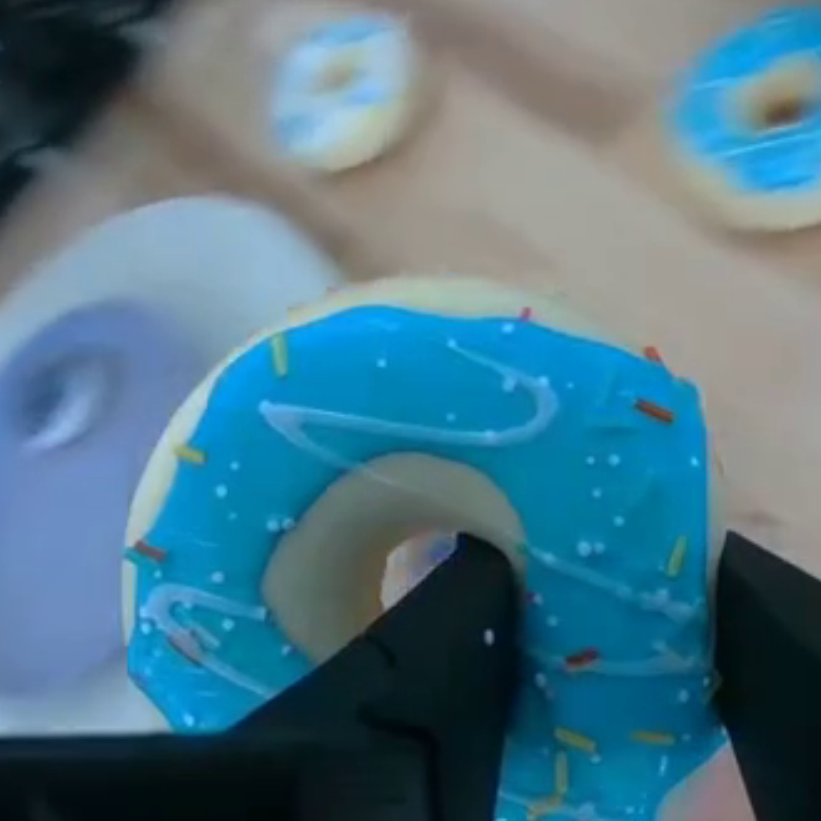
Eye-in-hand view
For my lab report, what is the width of the small white donut at (345, 71), in centimetres? Just the number.
7.1
Does the small white donut at (345, 71) or the tiny blue donut at (794, 121) sit farther from the camera?
small white donut
